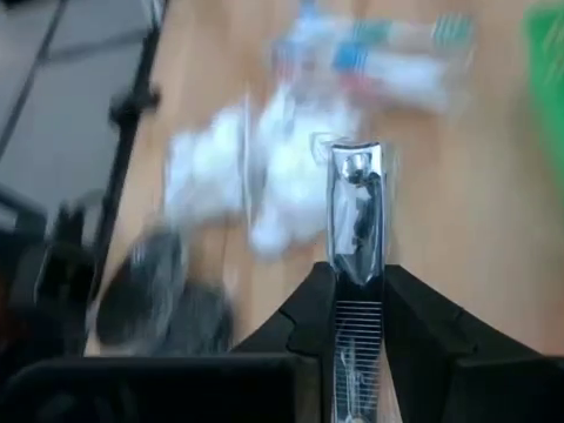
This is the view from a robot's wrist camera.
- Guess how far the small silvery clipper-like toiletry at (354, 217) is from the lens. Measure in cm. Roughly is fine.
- Roughly 10 cm.
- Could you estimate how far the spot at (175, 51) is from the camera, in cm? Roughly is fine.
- Estimated at 44 cm.
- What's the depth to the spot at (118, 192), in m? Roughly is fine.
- It's about 0.38 m away.
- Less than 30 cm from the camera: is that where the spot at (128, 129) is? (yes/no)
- No
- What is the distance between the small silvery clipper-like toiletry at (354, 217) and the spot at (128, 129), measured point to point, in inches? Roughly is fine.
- approx 15 in
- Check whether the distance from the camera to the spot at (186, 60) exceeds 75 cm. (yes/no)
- No
